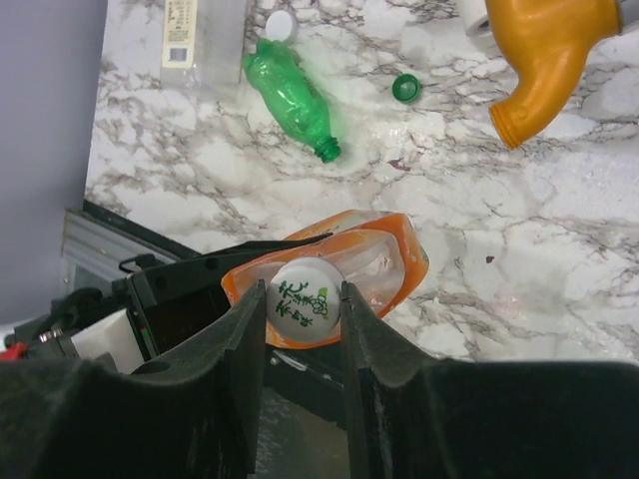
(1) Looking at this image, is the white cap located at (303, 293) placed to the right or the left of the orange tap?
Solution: left
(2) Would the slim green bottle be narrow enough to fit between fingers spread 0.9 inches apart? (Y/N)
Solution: N
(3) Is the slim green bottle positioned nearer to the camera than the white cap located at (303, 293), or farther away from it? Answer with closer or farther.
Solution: farther
